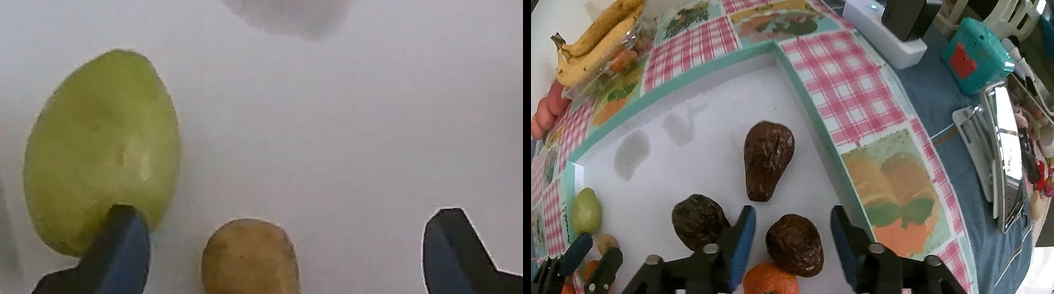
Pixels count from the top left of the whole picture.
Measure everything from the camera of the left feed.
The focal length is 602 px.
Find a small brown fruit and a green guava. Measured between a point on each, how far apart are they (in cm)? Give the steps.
Small brown fruit: pixel (249, 272), depth ~ 13.3 cm
Green guava: pixel (102, 149), depth ~ 13.0 cm
Difference across the image ~ 4.4 cm
Depth difference = 13.3 - 13.0 = 0.3 cm
Straight-line distance = sqrt(difference across the image**2 + depth difference**2) = sqrt(4.4**2 + 0.3**2) = 4.4 cm
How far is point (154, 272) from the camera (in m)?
0.151
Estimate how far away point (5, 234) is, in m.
0.150
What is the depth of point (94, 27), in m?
0.184
